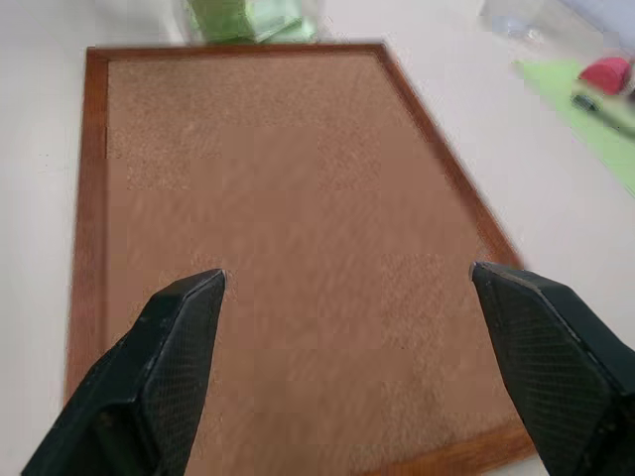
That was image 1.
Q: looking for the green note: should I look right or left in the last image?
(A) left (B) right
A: (B)
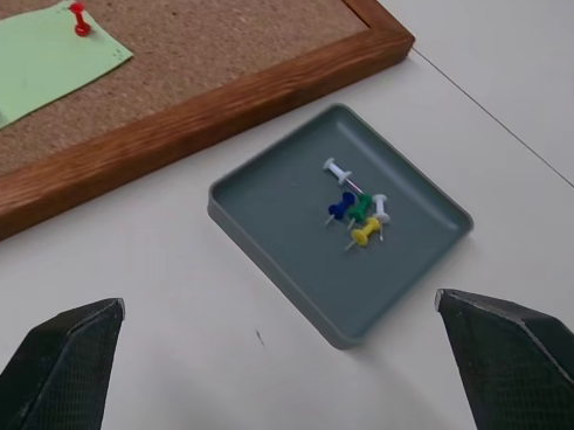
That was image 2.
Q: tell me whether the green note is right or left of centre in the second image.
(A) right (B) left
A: (B)
